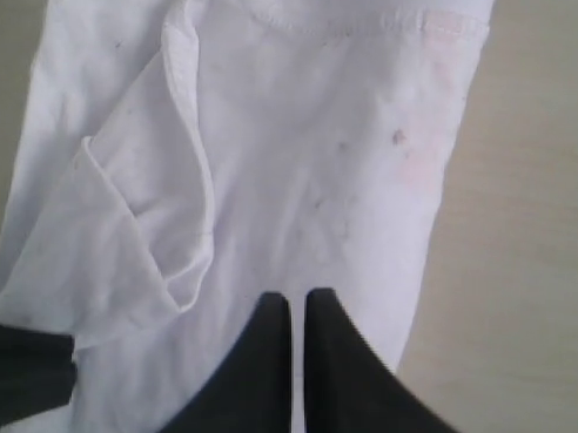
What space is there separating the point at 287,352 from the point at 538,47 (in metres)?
0.193

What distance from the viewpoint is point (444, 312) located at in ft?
0.760

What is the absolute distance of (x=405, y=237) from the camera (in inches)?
8.70

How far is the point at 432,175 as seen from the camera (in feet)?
0.740

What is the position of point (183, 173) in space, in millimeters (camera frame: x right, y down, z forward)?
(-45, -19, 246)

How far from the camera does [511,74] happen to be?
23.4 centimetres

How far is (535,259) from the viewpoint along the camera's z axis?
0.220 meters

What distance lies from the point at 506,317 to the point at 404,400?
0.158 m

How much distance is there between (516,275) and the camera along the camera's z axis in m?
0.222

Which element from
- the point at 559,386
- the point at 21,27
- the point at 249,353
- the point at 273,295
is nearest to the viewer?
the point at 249,353

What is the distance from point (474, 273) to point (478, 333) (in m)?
0.023

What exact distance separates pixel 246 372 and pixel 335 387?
0.044ft

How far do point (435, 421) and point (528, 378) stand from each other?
161 mm

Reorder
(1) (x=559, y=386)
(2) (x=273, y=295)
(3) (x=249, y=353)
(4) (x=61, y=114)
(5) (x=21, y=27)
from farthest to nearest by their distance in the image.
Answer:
(5) (x=21, y=27) → (4) (x=61, y=114) → (1) (x=559, y=386) → (2) (x=273, y=295) → (3) (x=249, y=353)

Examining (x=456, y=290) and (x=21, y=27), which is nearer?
(x=456, y=290)

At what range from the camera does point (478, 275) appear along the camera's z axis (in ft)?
0.749

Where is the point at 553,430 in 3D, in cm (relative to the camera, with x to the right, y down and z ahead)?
(9.3, 7.5, 21.0)

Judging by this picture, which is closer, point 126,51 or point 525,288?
point 525,288

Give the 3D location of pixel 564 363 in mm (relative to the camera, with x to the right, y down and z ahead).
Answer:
(98, 52, 211)

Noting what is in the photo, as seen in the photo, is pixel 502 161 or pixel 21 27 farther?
pixel 21 27

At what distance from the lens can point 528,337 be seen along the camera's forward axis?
217 mm

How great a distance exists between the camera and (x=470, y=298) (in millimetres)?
228

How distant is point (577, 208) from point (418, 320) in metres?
0.074
